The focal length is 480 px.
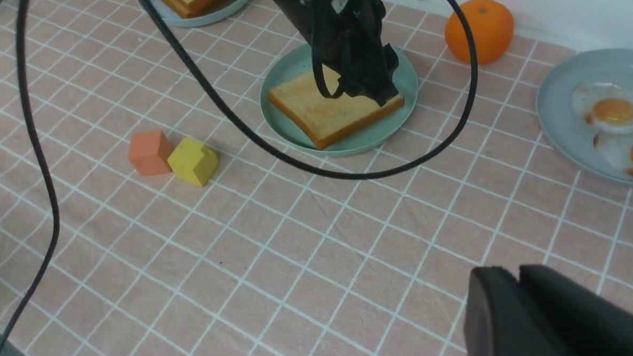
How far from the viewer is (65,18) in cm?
75.4

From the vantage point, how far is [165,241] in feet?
1.663

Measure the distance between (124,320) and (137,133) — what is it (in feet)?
0.685

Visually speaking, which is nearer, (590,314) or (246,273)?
(590,314)

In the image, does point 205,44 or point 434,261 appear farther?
point 205,44

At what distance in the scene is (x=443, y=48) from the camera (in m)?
0.614

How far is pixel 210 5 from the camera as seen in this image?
70.9 cm

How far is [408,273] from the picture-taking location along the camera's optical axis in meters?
0.459

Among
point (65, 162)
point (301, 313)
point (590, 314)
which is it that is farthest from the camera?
point (65, 162)

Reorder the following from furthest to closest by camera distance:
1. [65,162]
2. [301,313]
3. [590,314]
[65,162], [301,313], [590,314]

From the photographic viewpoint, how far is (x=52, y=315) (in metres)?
0.475

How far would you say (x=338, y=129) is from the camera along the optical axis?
0.534 metres

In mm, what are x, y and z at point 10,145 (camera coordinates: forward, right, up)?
(612, -388, 41)

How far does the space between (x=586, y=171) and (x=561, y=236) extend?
0.077 metres

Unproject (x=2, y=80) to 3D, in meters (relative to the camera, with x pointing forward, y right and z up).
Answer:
(0.687, -0.448, 0.139)

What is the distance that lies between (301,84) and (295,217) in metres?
0.172

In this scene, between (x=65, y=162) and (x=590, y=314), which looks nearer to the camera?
(x=590, y=314)

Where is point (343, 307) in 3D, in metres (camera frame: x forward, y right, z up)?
(0.446, 0.025, -0.120)

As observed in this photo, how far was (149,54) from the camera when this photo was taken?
68.1cm

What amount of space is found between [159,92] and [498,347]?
61.8cm

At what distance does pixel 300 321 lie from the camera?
44.3 centimetres

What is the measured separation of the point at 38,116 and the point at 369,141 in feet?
1.438

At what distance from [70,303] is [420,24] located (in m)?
0.530
